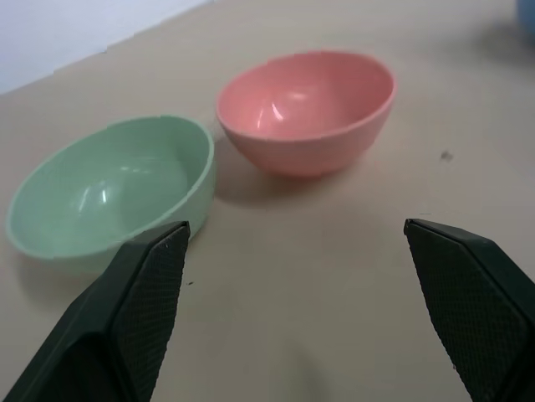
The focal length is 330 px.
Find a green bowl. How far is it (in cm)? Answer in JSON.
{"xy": [113, 183], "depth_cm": 26.0}
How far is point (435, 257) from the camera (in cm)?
8.5
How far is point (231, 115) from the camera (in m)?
0.250
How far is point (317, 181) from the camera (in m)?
0.242
